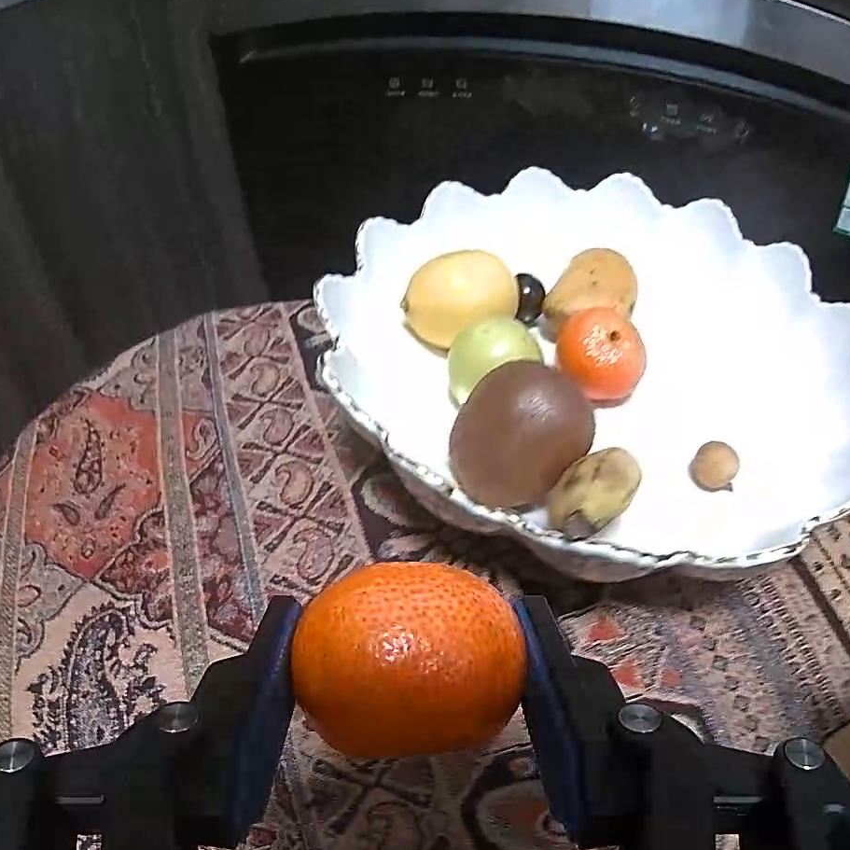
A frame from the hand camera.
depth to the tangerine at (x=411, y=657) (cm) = 9.0
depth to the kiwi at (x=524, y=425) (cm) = 21.4
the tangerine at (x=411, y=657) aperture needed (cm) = 4.1
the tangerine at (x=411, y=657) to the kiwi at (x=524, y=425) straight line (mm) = 139
